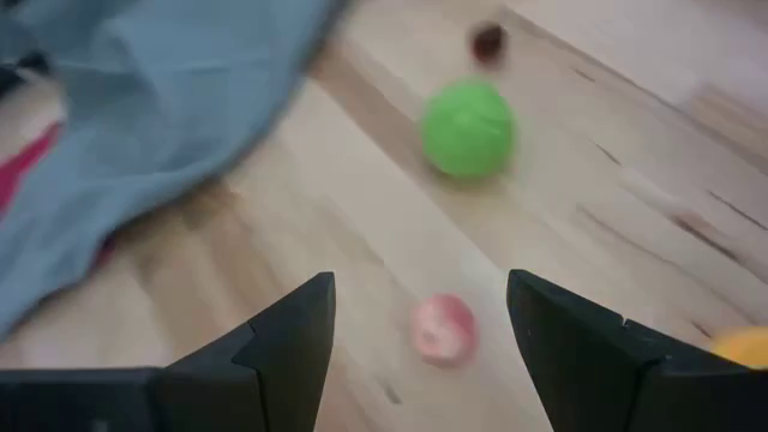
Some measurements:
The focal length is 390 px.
Is the green toy fruit at (x=468, y=124) over 2 cm across? Return JSON.
Answer:
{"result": true}
Picture-wise, does getting the small pink fruit at (x=444, y=335) to the green toy fruit at (x=468, y=124) require moving it down or up? Return JSON.
Answer:
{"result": "up"}
